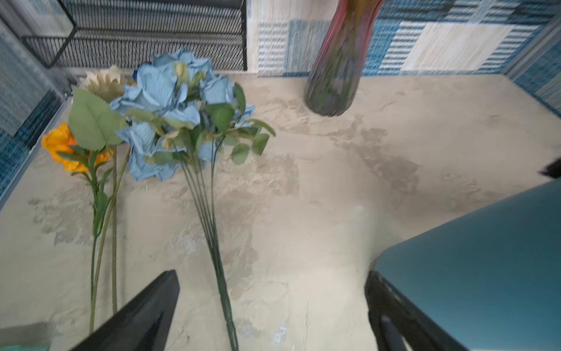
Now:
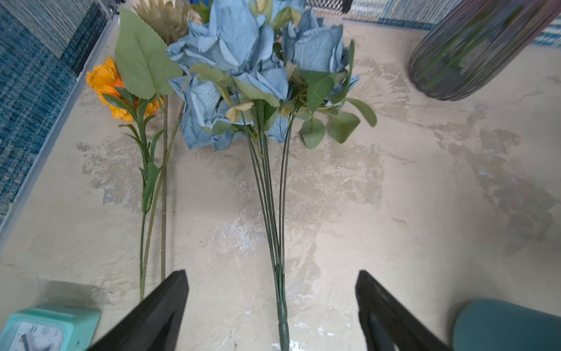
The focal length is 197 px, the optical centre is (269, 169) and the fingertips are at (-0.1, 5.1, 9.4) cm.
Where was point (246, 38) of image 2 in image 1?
[165, 90]
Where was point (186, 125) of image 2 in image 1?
[132, 161]
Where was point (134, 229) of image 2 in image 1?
[85, 260]
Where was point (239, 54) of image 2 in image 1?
[162, 100]
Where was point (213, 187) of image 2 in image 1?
[160, 209]
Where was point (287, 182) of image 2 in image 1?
[224, 192]
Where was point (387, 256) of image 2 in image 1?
[309, 229]
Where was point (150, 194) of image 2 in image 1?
[100, 219]
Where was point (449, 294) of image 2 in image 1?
[360, 247]
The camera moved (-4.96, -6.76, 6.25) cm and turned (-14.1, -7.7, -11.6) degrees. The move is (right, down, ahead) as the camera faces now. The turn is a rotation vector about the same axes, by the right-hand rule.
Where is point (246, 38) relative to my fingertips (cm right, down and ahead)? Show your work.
In image 1: (165, 90)
Lens distortion: small
Corrected for the turn = (165, 90) rotated by (14.1, 7.7, 11.6) degrees = (208, 14)
Parallax in x = 208 − 246 = -38 px
Pixels from centre = 208 − 269 = -61 px
Depth = (focal length × move right − pixels from centre × move ahead) ÷ parallax = (197 × (-4.96) − (-61) × 6.25) ÷ (-38) = (-977.12 − (-381.25)) ÷ (-38) = -595.87 ÷ (-38) = 15.7 cm
Right of the camera ≈ -1.8 cm
Down from the camera ≈ -9.8 cm
Offset = (right, down, depth) − fingertips = (-1.8, -9.8, 15.7) − (-0.1, 5.1, 9.4) = (-1.7, -14.9, 6.3) cm
Between the fingers? no
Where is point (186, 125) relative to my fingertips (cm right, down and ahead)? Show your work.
In image 1: (132, 161)
Lens distortion: small
Corrected for the turn = (132, 161) rotated by (14.1, 7.7, 11.6) degrees = (171, 89)
Parallax in y = 89 − 125 = -36 px
Pixels from centre = 89 − 169 = -80 px
Depth = (focal length × move down − pixels from centre × move ahead) ÷ parallax = (197 × (-6.76) − (-80) × 6.25) ÷ (-36) = (-1331.72 − (-500)) ÷ (-36) = -831.72 ÷ (-36) = 23.1 cm
Right of the camera ≈ -9.7 cm
Down from the camera ≈ -4.9 cm
Offset = (right, down, depth) − fingertips = (-9.7, -4.9, 23.1) − (-0.1, 5.1, 9.4) = (-9.6, -10.0, 13.7) cm
Between the fingers? no
